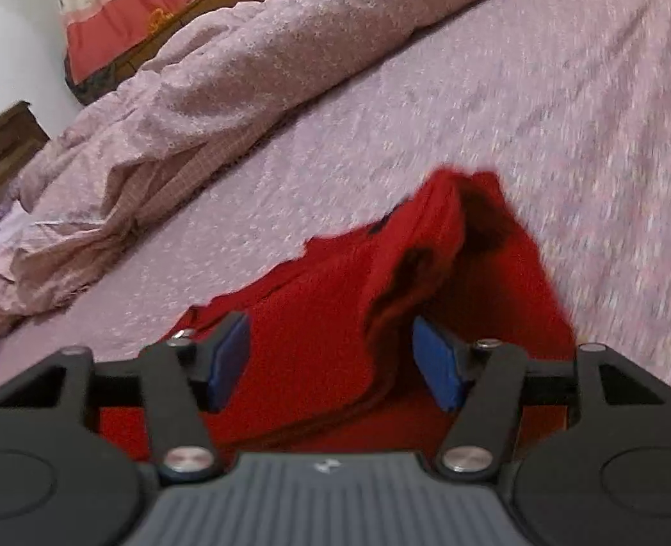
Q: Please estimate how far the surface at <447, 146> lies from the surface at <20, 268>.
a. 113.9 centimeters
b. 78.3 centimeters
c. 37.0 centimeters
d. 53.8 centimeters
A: b
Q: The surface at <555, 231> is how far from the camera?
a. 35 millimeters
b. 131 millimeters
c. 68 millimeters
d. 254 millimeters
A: d
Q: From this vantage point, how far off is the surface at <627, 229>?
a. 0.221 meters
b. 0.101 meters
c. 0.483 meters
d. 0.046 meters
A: a
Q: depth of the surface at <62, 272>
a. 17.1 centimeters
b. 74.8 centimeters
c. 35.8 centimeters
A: b
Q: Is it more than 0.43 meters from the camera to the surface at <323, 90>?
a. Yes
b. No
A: a
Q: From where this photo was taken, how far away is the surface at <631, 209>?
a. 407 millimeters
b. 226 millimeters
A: b
